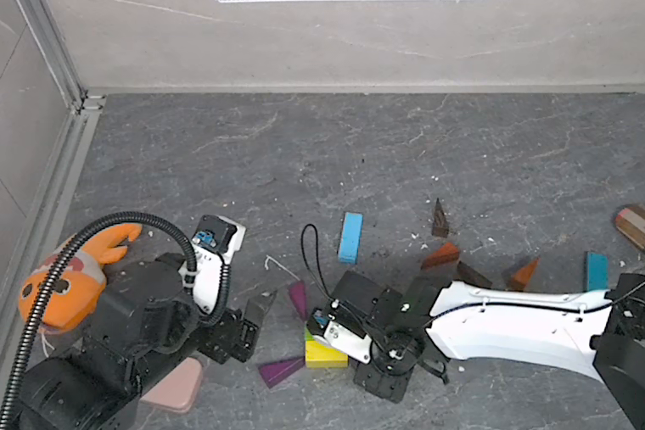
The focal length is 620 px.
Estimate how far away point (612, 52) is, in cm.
120.5
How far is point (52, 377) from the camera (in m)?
0.49
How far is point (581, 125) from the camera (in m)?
1.18
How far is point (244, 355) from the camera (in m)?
0.64
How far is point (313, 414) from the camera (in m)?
0.84
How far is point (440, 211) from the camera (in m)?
1.02
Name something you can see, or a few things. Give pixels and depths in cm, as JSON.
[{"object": "purple wedge", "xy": [274, 372], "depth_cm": 85.8}, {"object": "pink rounded case", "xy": [179, 392], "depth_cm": 83.9}, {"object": "dark brown wedge upright", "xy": [440, 227], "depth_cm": 100.4}, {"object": "orange red wedge", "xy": [449, 253], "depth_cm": 98.2}, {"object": "orange plush fish toy", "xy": [84, 278], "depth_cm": 88.4}]
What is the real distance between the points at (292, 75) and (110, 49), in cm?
35.6
